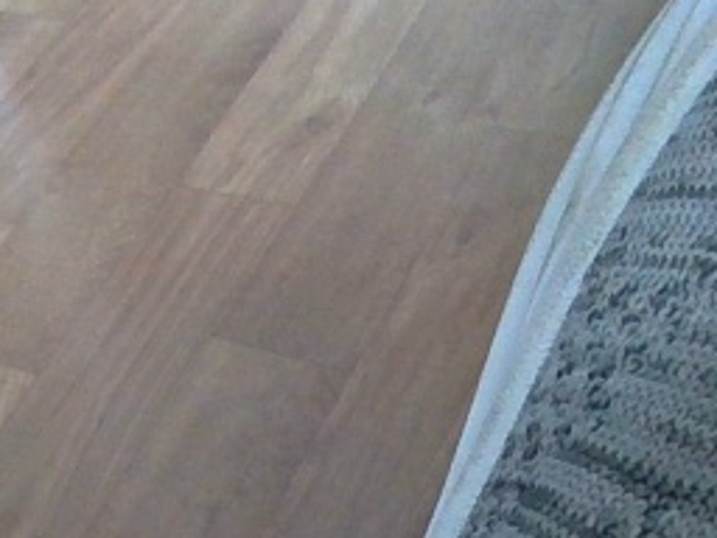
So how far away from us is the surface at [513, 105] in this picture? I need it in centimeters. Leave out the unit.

88.7

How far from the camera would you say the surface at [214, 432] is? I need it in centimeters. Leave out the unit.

73.1

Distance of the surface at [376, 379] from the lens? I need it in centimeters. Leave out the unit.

73.4

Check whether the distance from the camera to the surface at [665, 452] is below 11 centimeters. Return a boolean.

true

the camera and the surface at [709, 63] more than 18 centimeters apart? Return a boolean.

false

